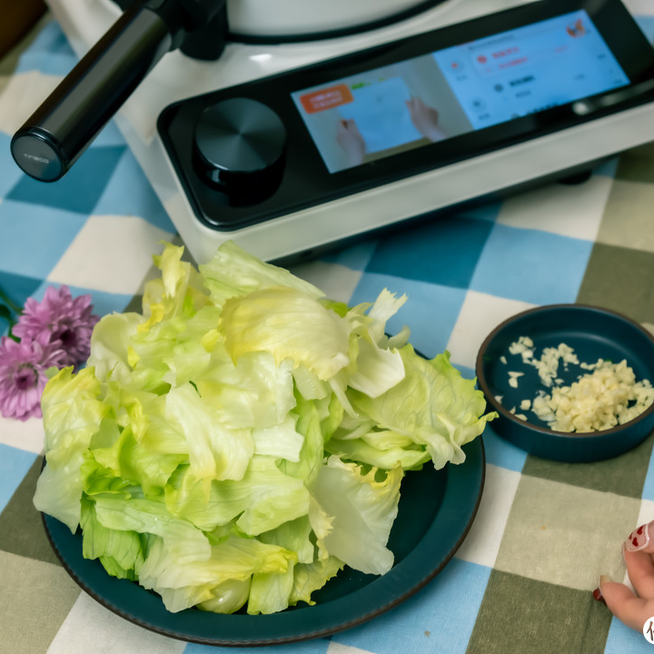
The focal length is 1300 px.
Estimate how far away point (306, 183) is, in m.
0.79
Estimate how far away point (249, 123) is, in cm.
77.7
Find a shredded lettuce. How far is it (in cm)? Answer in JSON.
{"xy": [246, 435], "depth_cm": 66.2}
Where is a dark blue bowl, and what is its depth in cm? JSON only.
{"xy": [587, 348], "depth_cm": 77.6}
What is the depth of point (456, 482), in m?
0.69
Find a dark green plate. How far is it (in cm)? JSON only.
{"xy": [338, 598], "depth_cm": 66.8}
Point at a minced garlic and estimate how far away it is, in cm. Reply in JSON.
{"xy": [585, 393], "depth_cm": 74.1}
